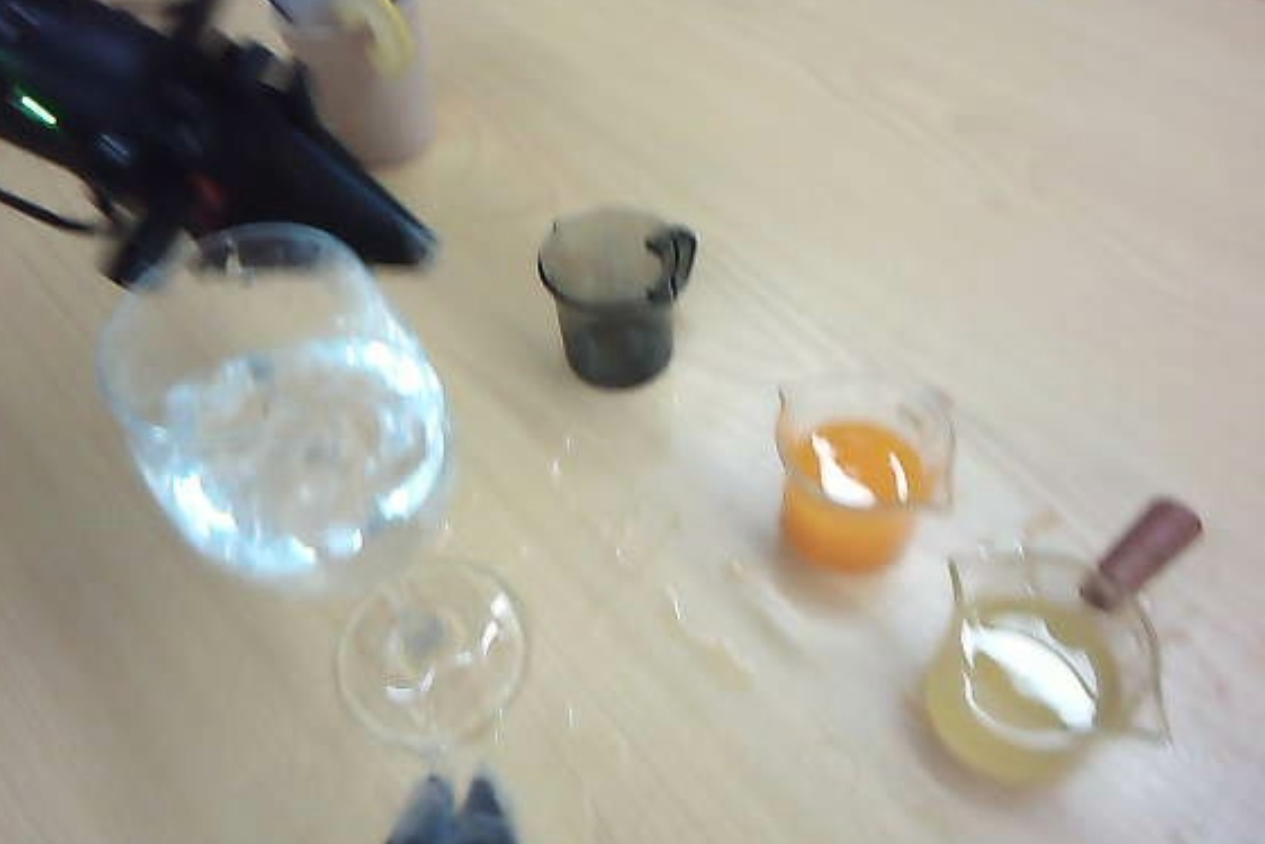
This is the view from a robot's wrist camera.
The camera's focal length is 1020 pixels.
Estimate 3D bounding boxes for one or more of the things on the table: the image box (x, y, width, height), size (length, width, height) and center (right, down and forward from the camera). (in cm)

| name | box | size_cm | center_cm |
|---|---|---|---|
| glass cup with yellow liquid | [923, 502, 277, 283] | [8.6, 8.0, 4.6] | [14.2, 7.5, 36.1] |
| glass cup with orange liquid | [777, 374, 177, 198] | [9.8, 6.8, 5.1] | [9.1, 0.7, 40.7] |

